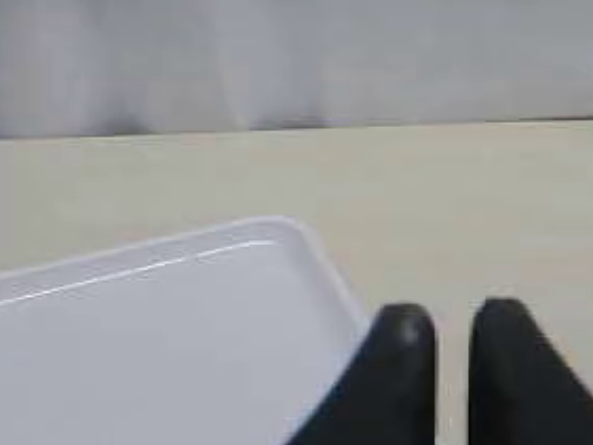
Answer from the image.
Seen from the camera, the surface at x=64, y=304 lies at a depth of 57 cm.
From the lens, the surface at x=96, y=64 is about 71 cm away.
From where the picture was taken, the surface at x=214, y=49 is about 70 cm away.
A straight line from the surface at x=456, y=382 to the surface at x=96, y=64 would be 36 cm long.
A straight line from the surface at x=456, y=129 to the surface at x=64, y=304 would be 30 cm long.
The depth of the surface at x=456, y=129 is 72 cm.
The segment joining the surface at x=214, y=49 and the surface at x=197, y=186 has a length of 10 cm.
